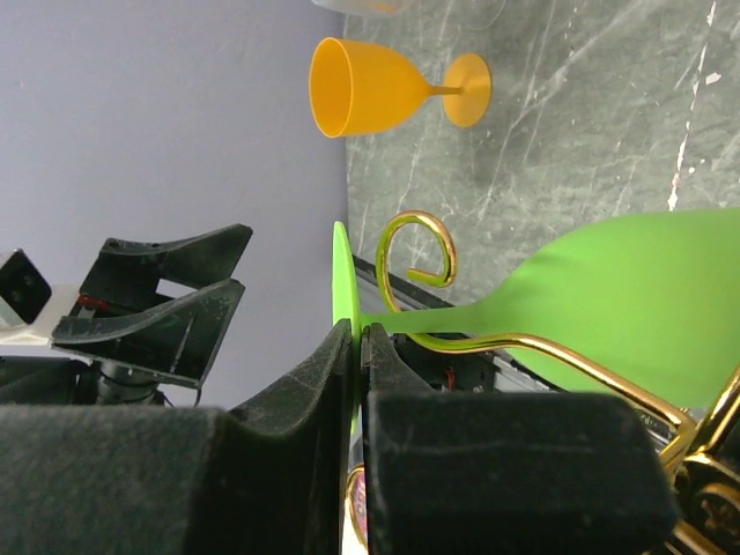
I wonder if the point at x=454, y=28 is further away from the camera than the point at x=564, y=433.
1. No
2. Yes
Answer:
2
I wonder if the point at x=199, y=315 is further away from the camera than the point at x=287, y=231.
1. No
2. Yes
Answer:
1
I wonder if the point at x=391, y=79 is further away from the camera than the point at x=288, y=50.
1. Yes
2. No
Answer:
2
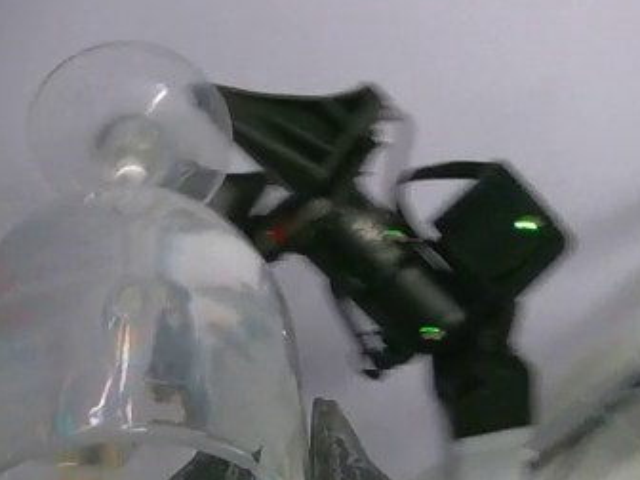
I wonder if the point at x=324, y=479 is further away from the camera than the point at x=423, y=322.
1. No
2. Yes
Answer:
1
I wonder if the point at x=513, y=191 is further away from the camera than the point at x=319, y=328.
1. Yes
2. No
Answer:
2
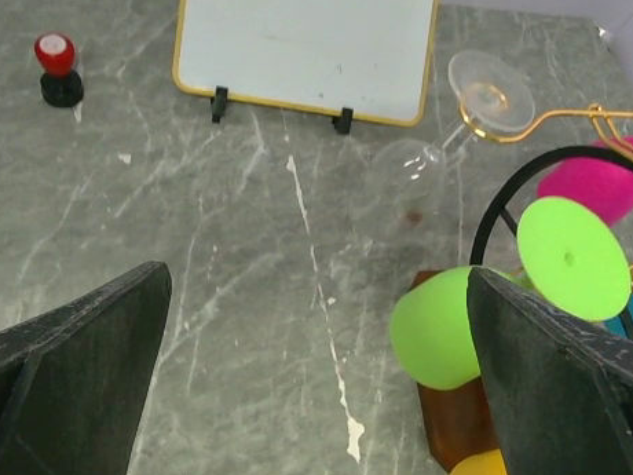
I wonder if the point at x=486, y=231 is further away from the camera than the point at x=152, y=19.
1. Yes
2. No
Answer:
2
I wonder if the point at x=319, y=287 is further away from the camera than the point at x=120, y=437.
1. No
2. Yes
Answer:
2
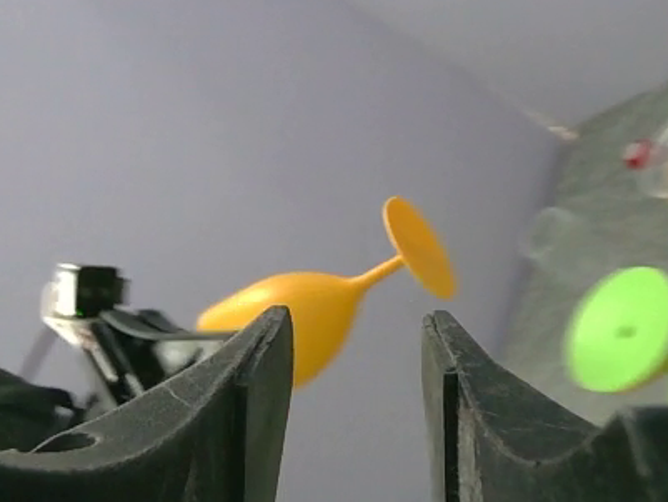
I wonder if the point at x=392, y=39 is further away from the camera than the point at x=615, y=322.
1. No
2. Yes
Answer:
2
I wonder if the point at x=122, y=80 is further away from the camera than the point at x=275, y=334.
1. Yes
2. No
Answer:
1
